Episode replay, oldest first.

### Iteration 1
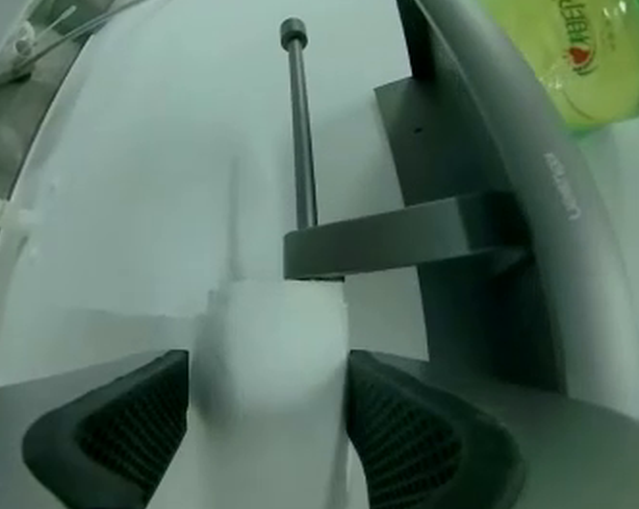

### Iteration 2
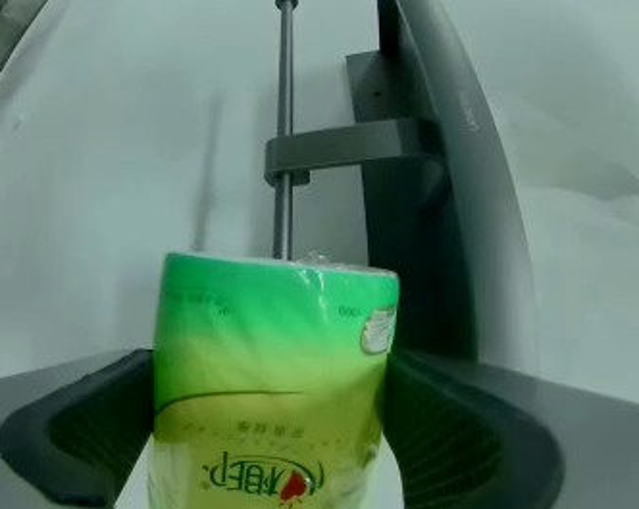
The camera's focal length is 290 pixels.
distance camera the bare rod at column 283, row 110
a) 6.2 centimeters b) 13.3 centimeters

b

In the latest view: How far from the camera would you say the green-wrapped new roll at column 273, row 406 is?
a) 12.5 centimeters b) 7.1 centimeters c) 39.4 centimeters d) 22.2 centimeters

b

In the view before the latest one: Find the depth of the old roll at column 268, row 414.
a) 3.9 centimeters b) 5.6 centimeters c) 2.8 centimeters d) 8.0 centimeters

d

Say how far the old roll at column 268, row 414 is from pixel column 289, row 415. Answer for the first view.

0.6 centimeters

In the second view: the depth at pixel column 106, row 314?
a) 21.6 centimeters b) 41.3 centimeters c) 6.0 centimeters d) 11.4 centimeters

a

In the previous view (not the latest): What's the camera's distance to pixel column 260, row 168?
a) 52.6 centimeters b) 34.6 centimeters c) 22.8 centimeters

c

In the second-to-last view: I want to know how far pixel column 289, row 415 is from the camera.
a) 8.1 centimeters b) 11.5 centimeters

a

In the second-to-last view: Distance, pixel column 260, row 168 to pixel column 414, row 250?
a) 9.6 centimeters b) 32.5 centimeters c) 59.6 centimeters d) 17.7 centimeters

d

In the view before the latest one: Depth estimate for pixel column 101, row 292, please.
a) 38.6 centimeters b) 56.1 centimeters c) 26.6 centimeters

c

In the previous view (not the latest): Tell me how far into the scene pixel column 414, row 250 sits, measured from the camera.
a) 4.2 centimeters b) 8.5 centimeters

b

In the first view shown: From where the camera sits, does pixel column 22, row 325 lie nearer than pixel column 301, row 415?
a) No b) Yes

a

